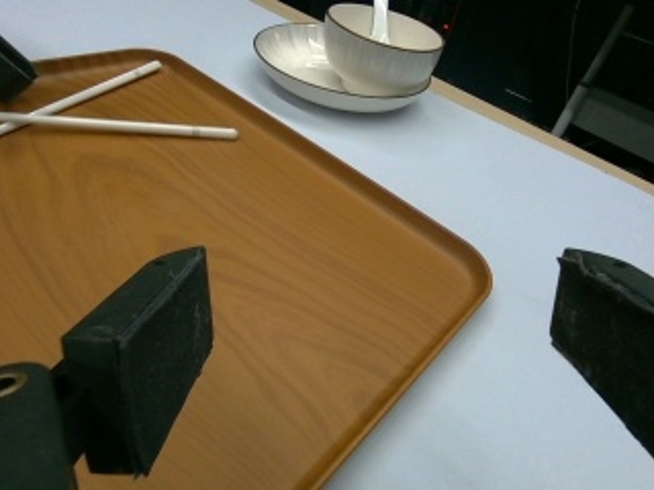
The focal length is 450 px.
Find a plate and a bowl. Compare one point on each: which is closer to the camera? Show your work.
Plate: at (289, 43), depth ≈ 47.3 cm
Bowl: at (383, 68), depth ≈ 38.2 cm
Comparison: 38.2 < 47.3
Closer to the camera: bowl
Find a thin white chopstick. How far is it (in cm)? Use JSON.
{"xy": [111, 84], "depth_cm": 35.4}
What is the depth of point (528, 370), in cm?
23.4
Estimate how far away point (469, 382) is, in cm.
22.1
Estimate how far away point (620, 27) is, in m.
1.401
